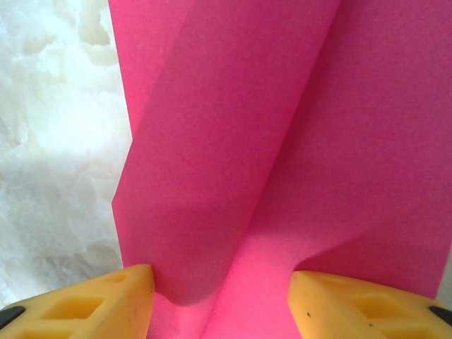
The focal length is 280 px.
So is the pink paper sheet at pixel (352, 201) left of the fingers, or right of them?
The pink paper sheet at pixel (352, 201)? right.

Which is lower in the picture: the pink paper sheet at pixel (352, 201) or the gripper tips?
In the picture, the gripper tips appear lower than the pink paper sheet at pixel (352, 201).

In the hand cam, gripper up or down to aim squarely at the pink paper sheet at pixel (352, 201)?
Up, in its own frame.

